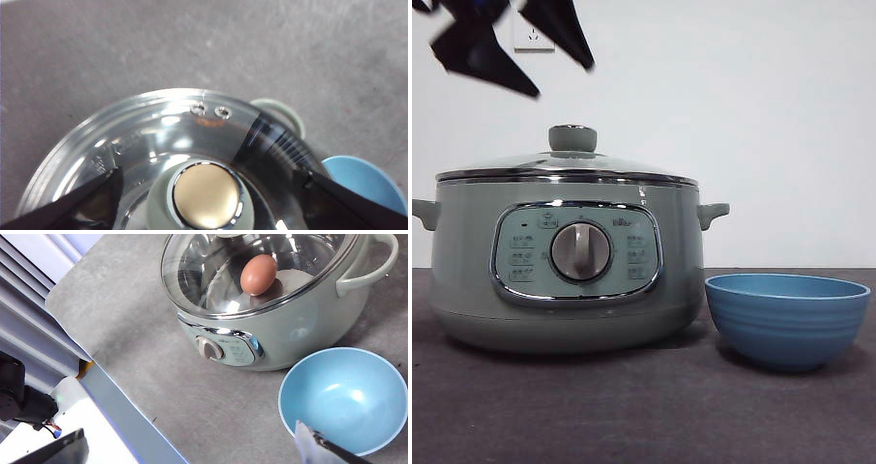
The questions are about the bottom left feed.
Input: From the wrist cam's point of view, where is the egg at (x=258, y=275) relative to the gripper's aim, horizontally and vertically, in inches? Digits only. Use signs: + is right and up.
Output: [+3.2, +2.0]
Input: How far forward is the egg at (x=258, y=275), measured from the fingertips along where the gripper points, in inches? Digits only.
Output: 11.8
